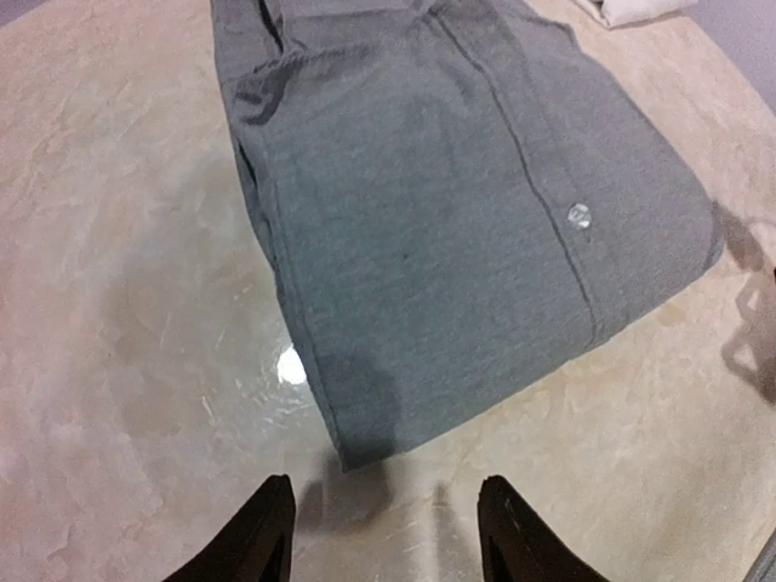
Please report the distance between the fingertips and the grey garment at (x=467, y=218).
(A) 18.3 cm
(B) 11.6 cm
=> (B)
Please report the distance between the fingertips and the cloth at (x=621, y=17).
(A) 22.7 cm
(B) 44.2 cm
=> (B)
